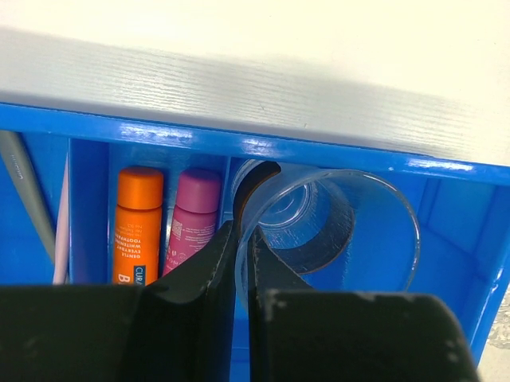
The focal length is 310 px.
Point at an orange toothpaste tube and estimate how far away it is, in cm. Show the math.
Position in the image: (137, 227)
Edge pixels: (116, 224), (161, 227)
Span in the image = √((161 - 116)² + (227 - 224)²) = 45 px
Physical span ≈ 2.9 cm
Distance = focal length × physical span / span in the image = 310 × 2.9 / 45 = 20.0 cm
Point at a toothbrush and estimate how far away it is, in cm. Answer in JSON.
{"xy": [21, 179], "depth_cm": 20.6}
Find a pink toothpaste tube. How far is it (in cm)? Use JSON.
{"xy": [192, 224], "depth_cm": 20.5}
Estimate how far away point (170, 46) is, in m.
0.207
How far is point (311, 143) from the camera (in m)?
0.151
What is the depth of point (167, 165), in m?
0.221
